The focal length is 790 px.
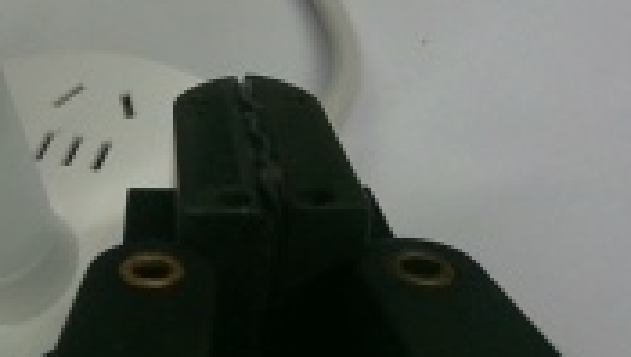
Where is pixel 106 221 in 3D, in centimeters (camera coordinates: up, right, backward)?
(-0.8, -3.9, -14.4)

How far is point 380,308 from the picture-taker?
0.228ft

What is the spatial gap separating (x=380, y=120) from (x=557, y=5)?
0.07m

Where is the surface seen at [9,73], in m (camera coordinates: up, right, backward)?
(0.023, -0.069, -0.168)

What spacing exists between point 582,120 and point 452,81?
3.2 centimetres

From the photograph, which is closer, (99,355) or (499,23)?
(99,355)

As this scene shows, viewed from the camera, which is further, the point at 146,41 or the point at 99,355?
the point at 146,41

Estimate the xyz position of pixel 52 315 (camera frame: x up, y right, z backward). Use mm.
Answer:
(-24, -46, -133)

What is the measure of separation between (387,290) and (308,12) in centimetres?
16.5

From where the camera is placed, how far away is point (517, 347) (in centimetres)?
6.5

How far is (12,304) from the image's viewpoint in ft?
0.42

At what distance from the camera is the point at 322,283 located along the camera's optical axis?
79 millimetres

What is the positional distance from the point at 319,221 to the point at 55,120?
0.10 meters

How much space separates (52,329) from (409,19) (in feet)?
0.45

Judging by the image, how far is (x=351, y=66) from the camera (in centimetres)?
20.9

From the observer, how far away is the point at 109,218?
14.4cm

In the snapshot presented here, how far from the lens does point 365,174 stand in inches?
7.53

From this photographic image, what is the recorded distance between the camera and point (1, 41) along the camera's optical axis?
0.710 ft

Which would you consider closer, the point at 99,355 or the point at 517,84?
the point at 99,355

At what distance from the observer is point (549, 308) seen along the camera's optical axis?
172mm
